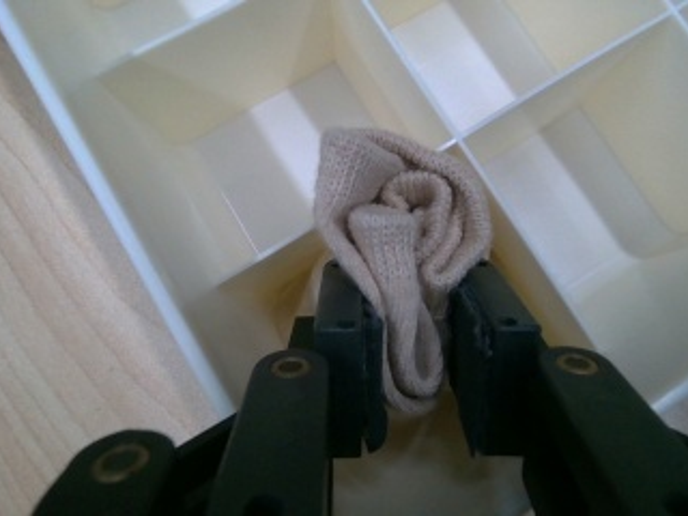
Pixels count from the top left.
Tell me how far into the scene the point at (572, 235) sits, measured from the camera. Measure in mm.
~151 millimeters
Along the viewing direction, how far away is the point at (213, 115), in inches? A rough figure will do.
~6 inches
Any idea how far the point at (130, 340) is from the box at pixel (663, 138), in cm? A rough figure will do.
~17 centimeters
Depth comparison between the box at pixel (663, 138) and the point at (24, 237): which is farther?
the point at (24, 237)
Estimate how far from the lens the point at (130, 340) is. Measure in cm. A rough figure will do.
~15 centimeters
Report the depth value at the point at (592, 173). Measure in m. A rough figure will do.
~0.15 meters
